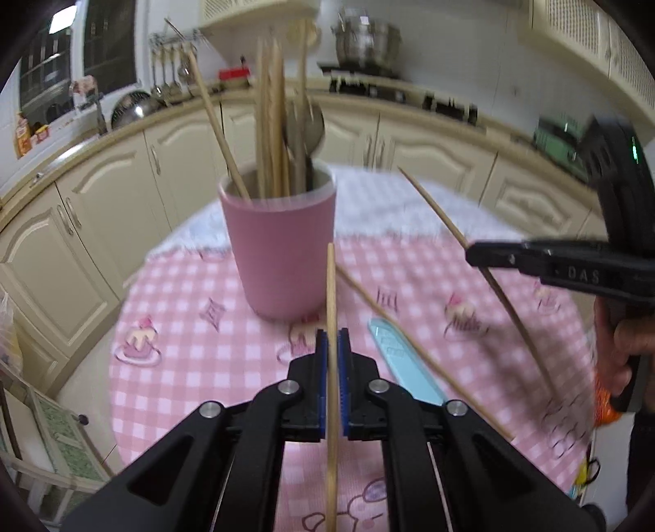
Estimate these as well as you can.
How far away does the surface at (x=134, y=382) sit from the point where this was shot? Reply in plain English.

About 148 millimeters from the camera.

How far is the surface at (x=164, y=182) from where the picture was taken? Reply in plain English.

It's about 902 millimeters away.

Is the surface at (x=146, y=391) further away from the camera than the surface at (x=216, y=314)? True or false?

false

